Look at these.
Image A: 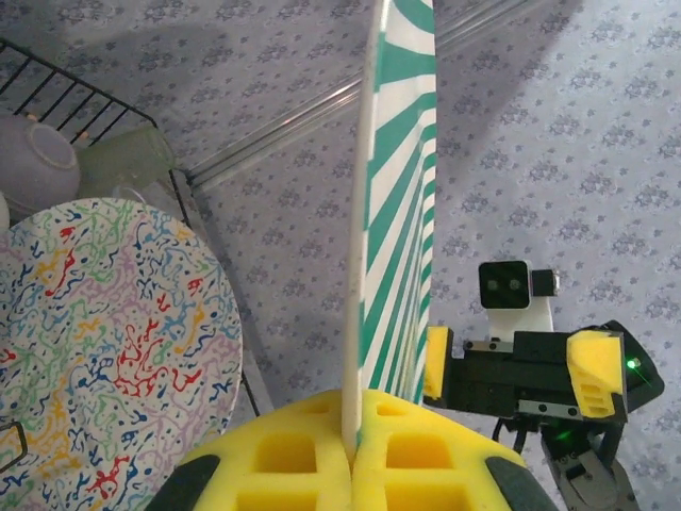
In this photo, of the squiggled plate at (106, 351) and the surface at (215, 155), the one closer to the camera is the squiggled plate at (106, 351).
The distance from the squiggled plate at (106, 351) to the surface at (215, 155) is 620 mm.
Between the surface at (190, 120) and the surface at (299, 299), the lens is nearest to the surface at (190, 120).
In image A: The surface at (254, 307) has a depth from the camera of 876 mm.
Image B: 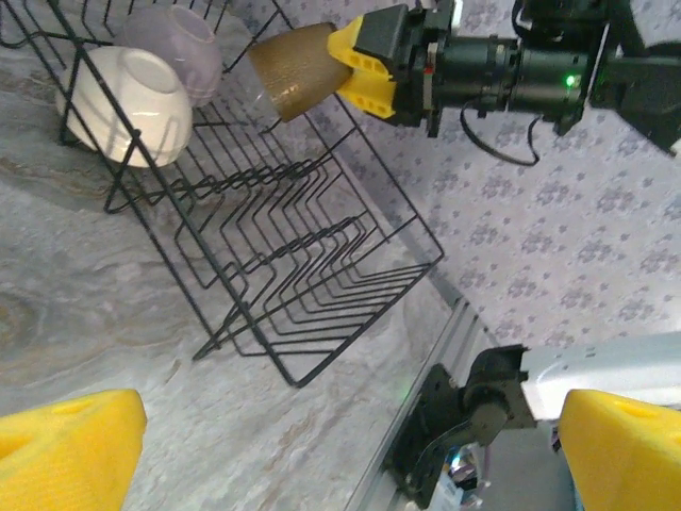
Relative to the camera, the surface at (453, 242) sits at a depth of 766 mm.
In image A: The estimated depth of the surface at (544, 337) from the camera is 321 mm.
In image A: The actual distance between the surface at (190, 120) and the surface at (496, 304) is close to 610 mm.
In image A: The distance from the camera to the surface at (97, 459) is 308 mm.
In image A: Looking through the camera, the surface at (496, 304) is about 355 mm away.
